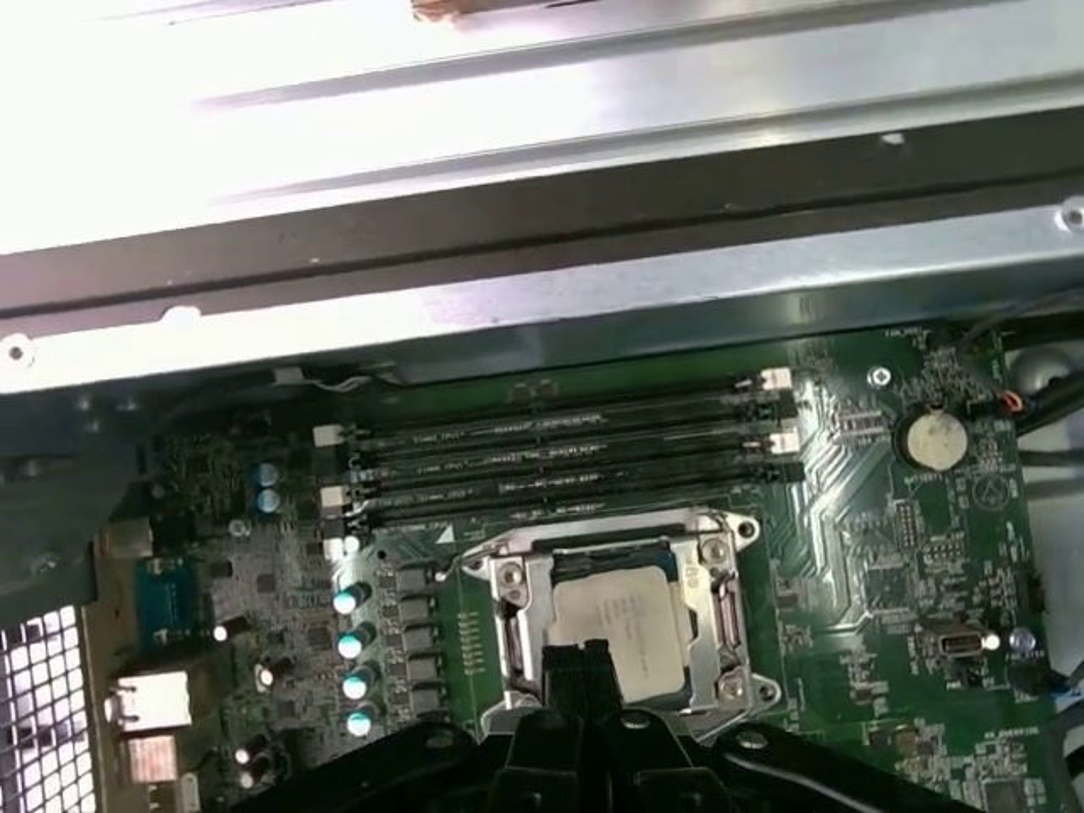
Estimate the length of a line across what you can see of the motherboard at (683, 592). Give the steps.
Actual span ≈ 30.3 cm
Endpoints: (142, 634), (1032, 565)
Apparent span = √((1032 - 142)² + (634 - 565)²) = 893 px
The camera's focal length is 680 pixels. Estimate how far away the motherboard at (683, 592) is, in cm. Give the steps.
Depth = focal length × actual span / apparent span = 680 × 30.3 / 893 = 23.1 cm
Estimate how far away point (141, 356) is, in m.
0.09
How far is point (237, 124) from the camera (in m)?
0.27
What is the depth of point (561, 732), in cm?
10.9
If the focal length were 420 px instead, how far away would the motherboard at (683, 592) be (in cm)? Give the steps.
Depth = focal length × actual span / apparent span = 420 × 30.3 / 893 = 14.3 cm
